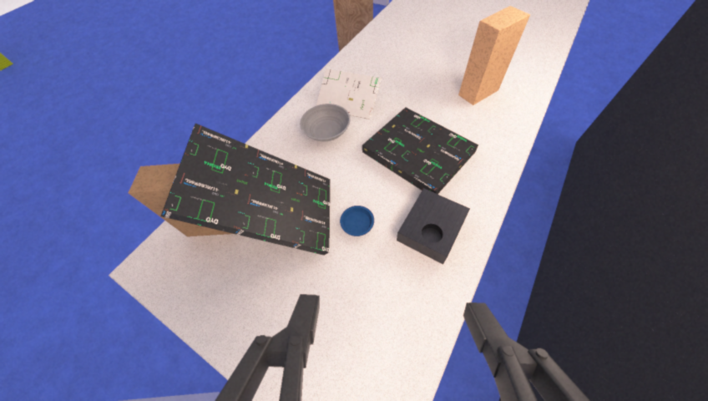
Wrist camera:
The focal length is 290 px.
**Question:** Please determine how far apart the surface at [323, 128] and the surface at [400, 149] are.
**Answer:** 177 mm.

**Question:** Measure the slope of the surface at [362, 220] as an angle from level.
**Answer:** 0°.

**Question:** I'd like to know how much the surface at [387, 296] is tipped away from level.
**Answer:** 0°.

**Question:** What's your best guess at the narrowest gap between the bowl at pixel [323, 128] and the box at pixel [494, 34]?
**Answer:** 254 mm.

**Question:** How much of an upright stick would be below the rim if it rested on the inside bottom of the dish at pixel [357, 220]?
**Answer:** 8 mm.

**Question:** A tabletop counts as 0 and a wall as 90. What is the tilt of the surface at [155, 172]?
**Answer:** 0°.

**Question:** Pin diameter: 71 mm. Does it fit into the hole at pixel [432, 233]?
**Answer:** No.

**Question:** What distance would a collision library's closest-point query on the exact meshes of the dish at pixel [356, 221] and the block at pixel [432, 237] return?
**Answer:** 43 mm.

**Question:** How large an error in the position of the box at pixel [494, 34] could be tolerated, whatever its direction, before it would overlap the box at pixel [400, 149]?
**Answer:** 113 mm.

